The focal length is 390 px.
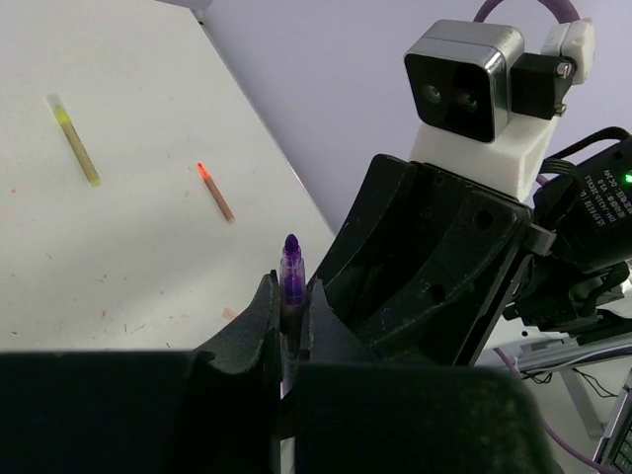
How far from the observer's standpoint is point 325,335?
0.090 meters

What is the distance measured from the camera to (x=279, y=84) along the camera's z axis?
831mm

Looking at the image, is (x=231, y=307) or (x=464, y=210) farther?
(x=231, y=307)

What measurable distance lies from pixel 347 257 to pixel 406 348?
0.045 metres

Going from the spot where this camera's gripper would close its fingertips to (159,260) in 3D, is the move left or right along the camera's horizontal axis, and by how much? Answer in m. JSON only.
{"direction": "left", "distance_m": 0.187}

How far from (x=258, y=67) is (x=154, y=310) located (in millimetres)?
605

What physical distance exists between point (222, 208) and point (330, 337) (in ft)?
1.769

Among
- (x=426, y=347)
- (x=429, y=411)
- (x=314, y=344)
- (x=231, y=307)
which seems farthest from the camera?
(x=231, y=307)

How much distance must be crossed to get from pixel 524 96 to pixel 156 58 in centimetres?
64.4

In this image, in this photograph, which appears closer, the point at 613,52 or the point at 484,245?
the point at 484,245

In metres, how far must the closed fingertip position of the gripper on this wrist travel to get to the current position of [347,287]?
0.033

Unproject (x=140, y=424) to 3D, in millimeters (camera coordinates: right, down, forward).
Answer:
(-15, 15, 32)

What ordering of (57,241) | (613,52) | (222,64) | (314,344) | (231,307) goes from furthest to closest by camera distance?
1. (222,64)
2. (613,52)
3. (231,307)
4. (57,241)
5. (314,344)

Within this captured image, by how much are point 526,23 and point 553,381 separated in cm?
68.7

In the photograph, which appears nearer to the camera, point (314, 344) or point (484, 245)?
point (314, 344)

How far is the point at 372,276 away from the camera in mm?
183

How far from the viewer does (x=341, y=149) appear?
82.4 centimetres

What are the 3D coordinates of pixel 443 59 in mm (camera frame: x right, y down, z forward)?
(50, -69, 147)

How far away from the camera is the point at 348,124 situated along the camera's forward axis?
800 mm

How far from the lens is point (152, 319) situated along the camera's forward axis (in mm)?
439

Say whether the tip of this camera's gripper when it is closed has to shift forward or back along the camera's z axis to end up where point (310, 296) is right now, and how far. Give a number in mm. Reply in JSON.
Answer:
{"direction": "back", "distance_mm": 29}

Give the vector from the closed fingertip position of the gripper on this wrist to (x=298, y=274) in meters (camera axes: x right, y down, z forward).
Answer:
(0.000, -0.006, -0.016)

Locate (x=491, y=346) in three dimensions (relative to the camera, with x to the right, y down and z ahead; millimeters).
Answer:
(231, 139, 501)

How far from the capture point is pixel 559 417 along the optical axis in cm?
81.3

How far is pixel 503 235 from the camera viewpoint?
141 mm

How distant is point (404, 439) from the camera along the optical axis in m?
0.031

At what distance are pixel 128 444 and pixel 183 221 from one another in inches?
20.97
